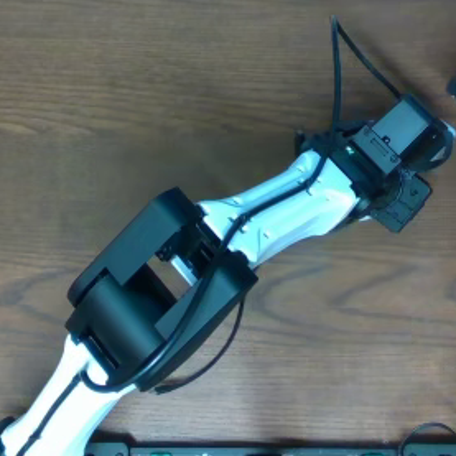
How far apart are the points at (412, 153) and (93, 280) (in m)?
0.356
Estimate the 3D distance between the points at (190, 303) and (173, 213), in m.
0.063
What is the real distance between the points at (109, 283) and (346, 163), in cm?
24.9
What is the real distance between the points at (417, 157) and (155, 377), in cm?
36.5
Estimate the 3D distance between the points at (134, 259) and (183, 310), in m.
0.050
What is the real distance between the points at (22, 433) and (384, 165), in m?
0.409
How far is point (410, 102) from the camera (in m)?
0.705
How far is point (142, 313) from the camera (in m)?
0.527
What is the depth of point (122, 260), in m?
0.528
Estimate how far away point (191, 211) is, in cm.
52.5
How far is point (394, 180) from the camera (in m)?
0.782
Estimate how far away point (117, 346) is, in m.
0.530
